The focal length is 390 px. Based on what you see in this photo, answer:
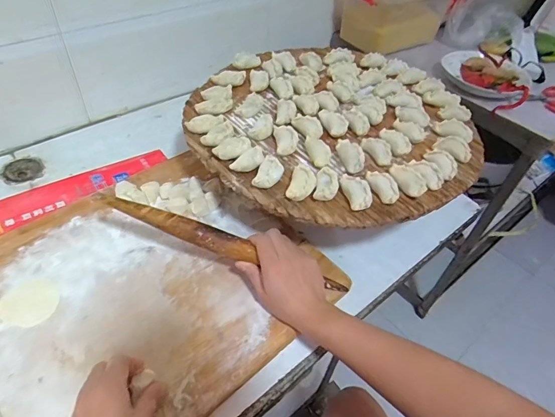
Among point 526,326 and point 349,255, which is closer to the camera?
point 349,255

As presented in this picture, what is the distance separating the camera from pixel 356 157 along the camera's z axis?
527 mm

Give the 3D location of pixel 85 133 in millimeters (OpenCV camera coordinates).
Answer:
(-366, -142, 736)

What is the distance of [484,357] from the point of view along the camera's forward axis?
1.37 meters

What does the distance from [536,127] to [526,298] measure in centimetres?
85.8

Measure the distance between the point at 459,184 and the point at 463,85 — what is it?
0.43 meters

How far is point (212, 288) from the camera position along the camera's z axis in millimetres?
505

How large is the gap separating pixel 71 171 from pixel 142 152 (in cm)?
12.5

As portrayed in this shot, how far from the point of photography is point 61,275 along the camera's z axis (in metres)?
0.49

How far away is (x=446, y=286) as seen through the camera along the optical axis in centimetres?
115.8

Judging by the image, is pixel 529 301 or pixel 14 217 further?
pixel 529 301

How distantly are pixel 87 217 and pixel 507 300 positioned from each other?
56.43 inches

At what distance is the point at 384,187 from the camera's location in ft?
1.62

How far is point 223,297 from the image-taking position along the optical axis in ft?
1.63

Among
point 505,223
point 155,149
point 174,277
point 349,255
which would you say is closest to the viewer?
point 174,277

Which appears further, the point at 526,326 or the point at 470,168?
the point at 526,326

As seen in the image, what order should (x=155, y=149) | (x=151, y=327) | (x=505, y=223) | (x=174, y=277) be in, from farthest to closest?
(x=505, y=223)
(x=155, y=149)
(x=174, y=277)
(x=151, y=327)

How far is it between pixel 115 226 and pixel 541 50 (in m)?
1.17

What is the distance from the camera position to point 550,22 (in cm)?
111.4

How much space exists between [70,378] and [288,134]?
0.40 meters

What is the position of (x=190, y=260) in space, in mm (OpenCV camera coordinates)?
(-120, 71, 531)

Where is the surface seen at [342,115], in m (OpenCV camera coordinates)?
(0.102, -0.144, 0.598)

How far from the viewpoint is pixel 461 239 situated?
3.498 ft
